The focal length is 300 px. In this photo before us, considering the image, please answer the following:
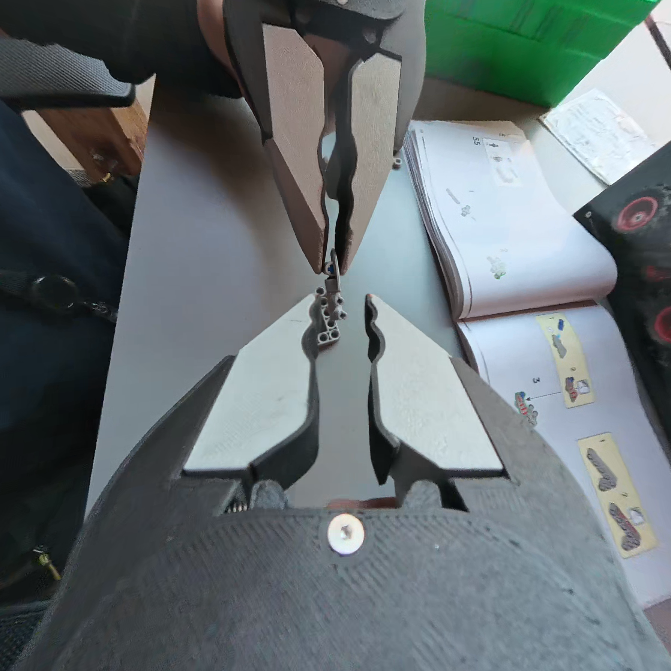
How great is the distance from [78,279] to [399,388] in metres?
0.28

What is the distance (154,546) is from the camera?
0.176 feet

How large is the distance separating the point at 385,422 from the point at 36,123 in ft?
5.60

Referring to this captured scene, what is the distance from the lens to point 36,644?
0.146ft

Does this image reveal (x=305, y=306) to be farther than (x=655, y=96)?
No

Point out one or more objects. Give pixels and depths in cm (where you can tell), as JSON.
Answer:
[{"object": "green bin", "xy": [530, 24], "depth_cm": 23.6}, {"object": "grey L-shaped beam", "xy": [327, 326]}]

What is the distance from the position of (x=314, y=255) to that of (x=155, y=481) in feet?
0.38

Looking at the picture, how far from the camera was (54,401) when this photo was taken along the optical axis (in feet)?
0.76

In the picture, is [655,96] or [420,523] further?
[655,96]

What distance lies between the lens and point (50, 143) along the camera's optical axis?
1095 millimetres

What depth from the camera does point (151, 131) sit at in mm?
235

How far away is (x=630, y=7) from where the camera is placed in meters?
0.22

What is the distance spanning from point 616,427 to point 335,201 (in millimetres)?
264

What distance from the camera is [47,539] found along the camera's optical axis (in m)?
0.30

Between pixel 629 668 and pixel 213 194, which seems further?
pixel 213 194

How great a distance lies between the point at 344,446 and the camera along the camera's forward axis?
18.9 centimetres

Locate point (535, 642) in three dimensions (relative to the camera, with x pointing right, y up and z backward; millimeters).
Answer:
(26, -40, -40)

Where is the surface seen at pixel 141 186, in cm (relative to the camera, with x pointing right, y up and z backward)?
(-14.0, 10.9, -22.1)
